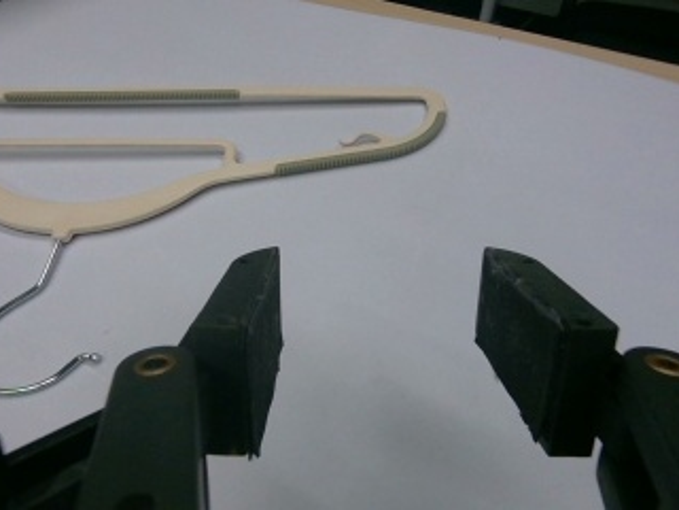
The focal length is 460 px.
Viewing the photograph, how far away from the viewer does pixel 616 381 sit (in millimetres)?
69

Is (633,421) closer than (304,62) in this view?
Yes

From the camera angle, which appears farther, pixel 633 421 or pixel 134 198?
pixel 134 198

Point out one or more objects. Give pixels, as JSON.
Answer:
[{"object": "hanger", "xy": [200, 168]}]

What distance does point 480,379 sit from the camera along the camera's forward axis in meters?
0.173

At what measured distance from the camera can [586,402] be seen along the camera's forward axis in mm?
74

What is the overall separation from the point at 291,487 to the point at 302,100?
0.243 meters

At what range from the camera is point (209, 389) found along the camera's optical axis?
74 millimetres

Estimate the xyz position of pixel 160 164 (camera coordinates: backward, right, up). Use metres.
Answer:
(-0.262, -0.102, 0.051)

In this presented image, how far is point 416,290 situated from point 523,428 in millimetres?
69

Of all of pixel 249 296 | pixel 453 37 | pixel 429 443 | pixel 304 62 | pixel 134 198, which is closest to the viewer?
pixel 249 296

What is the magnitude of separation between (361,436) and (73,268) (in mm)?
149

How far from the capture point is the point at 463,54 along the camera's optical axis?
0.367m

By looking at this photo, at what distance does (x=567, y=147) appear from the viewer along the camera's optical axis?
0.916 ft

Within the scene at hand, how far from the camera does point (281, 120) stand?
29.4 cm

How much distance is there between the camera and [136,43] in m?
0.372

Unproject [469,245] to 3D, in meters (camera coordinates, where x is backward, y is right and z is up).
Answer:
(-0.221, 0.063, 0.005)

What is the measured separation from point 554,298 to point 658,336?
14.4 cm
